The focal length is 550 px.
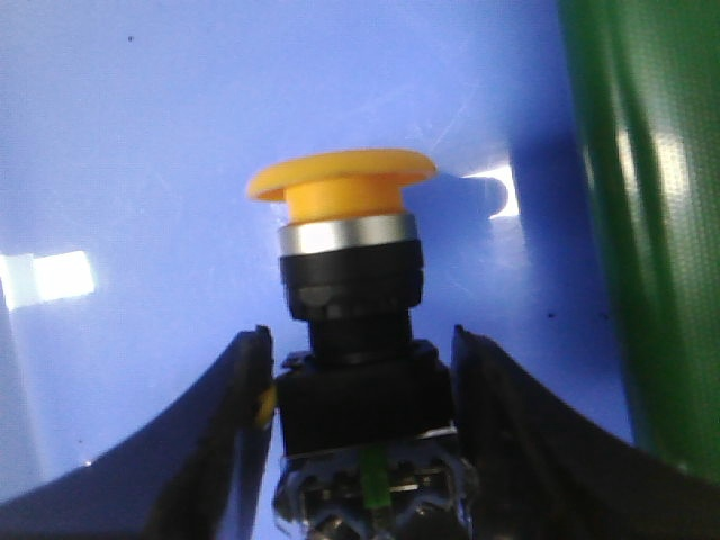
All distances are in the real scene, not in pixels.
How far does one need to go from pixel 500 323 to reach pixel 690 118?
8.6 cm

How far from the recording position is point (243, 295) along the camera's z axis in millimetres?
184

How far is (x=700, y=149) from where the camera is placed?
0.317 ft

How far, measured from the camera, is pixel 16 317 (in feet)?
0.65

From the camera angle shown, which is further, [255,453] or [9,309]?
[9,309]

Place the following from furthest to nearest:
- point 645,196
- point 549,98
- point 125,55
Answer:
point 125,55
point 549,98
point 645,196

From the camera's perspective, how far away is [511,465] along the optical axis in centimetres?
8.7

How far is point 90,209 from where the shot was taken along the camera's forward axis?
192 millimetres

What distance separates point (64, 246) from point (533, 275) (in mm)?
158

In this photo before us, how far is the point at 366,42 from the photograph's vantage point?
0.17 metres

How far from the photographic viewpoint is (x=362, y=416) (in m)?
0.10

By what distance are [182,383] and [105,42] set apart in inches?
4.64

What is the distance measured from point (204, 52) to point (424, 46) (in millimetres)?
72

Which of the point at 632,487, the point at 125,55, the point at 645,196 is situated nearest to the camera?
the point at 632,487

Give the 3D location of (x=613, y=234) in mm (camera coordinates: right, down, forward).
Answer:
(49, -2, 109)

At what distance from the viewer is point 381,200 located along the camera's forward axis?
0.372ft

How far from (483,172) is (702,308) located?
7.9cm

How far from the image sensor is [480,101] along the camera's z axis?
0.542 feet

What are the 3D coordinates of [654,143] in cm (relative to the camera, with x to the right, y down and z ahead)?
(5.3, -1.8, 10.0)

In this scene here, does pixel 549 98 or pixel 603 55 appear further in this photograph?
pixel 549 98

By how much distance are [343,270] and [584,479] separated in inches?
2.21

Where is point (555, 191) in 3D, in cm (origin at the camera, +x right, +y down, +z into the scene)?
(5.7, -1.6, 16.2)
